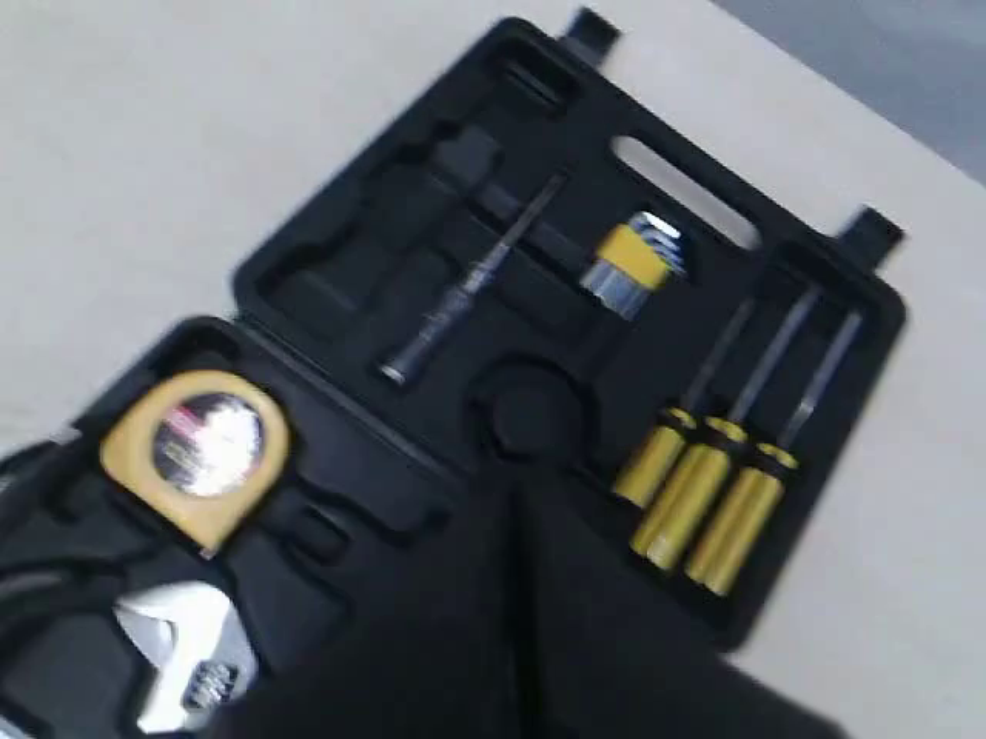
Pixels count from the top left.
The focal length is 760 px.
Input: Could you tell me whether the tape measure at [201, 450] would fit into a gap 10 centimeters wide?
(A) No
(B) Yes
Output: B
